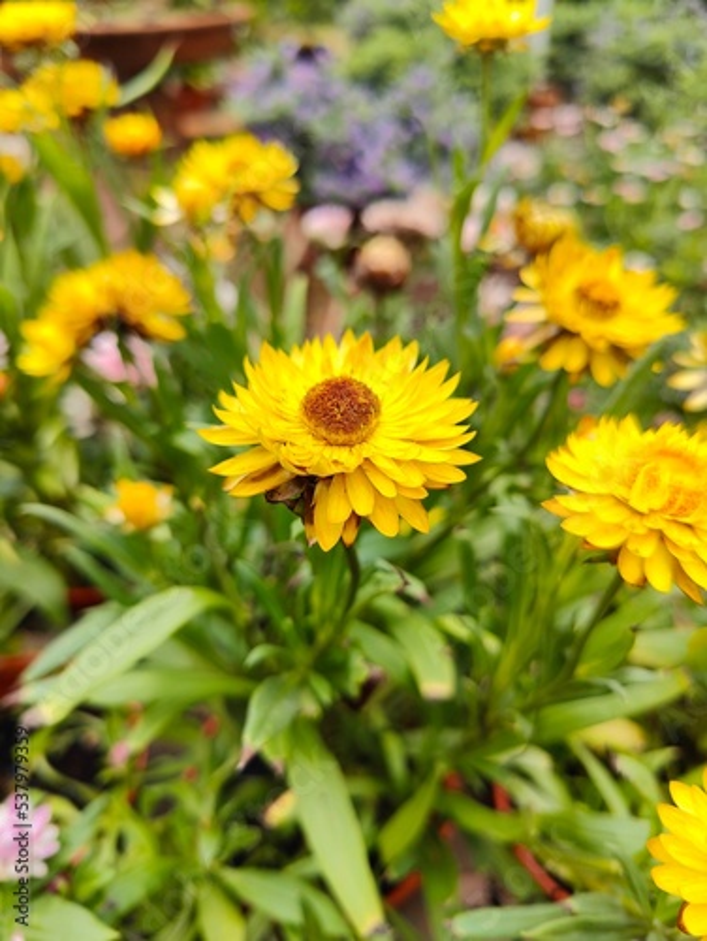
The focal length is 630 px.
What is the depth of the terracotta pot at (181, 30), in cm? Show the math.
Edge pixels: (75, 40), (237, 40)
Real span: about 20.1 cm
Apparent span = 237 - 75 = 162 px
Distance = focal length * real span / apparent span = 630 * 20.1 / 162 = 78.2 cm
